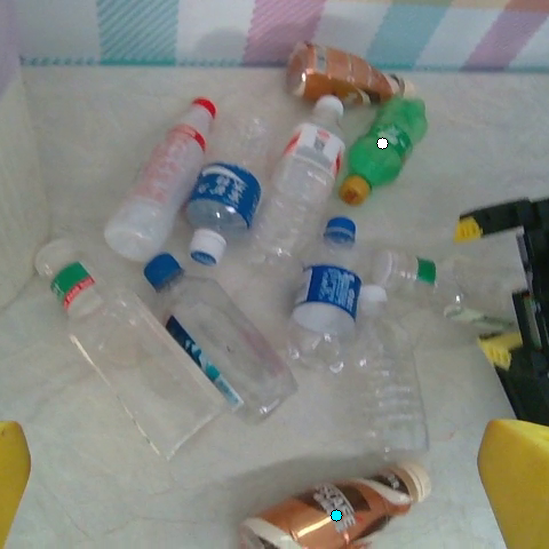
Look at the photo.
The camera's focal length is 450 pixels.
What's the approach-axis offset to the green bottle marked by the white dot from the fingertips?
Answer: Around 421 mm.
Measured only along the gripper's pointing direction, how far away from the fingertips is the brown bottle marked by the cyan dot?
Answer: Around 143 mm.
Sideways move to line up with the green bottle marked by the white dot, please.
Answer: Right: 141 mm.
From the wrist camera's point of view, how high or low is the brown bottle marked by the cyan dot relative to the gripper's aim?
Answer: Down: 221 mm.
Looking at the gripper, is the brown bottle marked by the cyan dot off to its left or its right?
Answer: Right.
